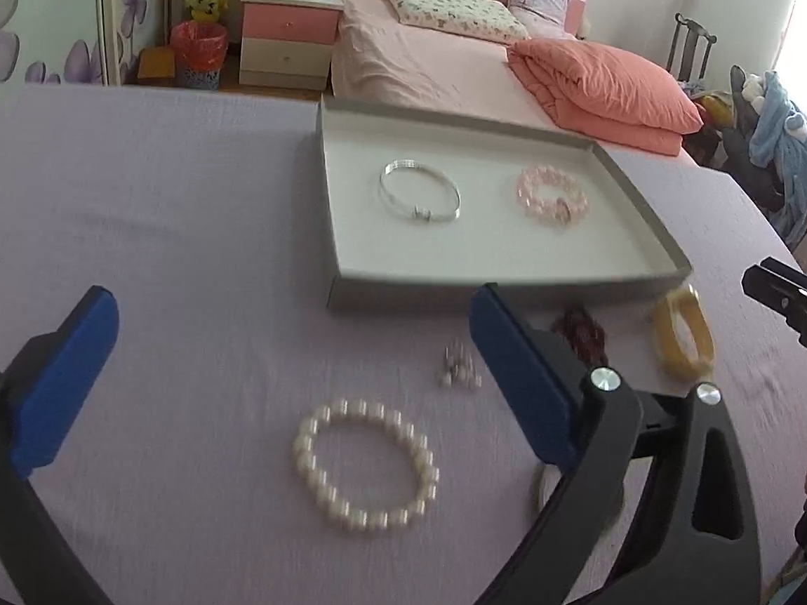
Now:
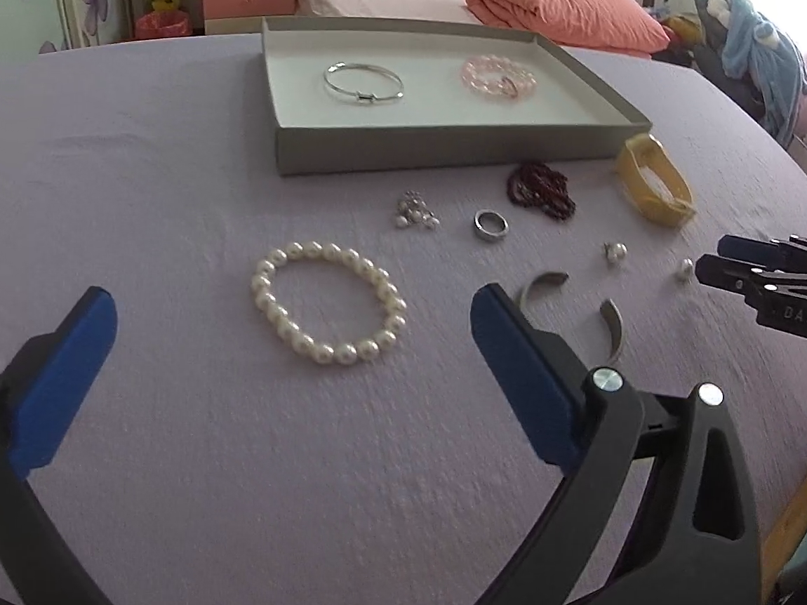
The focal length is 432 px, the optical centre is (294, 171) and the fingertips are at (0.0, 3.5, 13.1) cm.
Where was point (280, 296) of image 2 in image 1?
[321, 459]
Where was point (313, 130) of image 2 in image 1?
[374, 281]
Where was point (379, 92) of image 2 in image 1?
[436, 208]
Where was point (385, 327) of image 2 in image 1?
[418, 497]
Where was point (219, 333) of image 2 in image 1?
[256, 491]
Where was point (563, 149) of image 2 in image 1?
[608, 298]
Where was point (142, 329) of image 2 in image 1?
[176, 473]
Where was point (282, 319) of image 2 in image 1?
[321, 488]
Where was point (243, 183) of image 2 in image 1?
[289, 312]
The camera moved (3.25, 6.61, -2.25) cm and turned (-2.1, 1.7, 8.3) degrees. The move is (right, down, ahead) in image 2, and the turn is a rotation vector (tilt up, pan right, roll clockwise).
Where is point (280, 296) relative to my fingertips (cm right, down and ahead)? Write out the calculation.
Same point in image 1: (321, 459)
Lens distortion: too large to triangulate
Depth ≈ 19.9 cm
Right of the camera ≈ -0.7 cm
Down from the camera ≈ 5.9 cm
Offset = (right, down, depth) − fingertips = (-0.7, 5.9, 19.9) − (0.0, 3.5, 13.1) = (-0.7, 2.4, 6.8) cm
Is that point where the fingertips would close? no
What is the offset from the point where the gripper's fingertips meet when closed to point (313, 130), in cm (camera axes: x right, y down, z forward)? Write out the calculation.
Same point in image 1: (374, 281)
Lens distortion: small
Without the rotation = (374, 281) rotated by (2.1, -1.7, -8.3) degrees = (374, 252)
Parallax in y = 252 − 130 = 122 px
Pixels from centre = 252 − 171 = 81 px
Depth = (focal length × move down − pixels from centre × move ahead) / parallax = (432 × 6.61 − 81 × (-2.25)) / 122 = (2855.52 − (-182.25)) / 122 = 3037.77 / 122 = 24.9 cm
Right of the camera = (x − centre x) × depth / focal length = (313 − 294) × 24.9 / 432 = 1.1 cm
Down from the camera = (y − centre y) × depth / focal length = (130 − 171) × 24.9 / 432 = -2.4 cm
Offset = (right, down, depth) − fingertips = (1.1, -2.4, 24.9) − (0.0, 3.5, 13.1) = (1.1, -5.9, 11.8) cm
Is that point where the fingertips would close? no
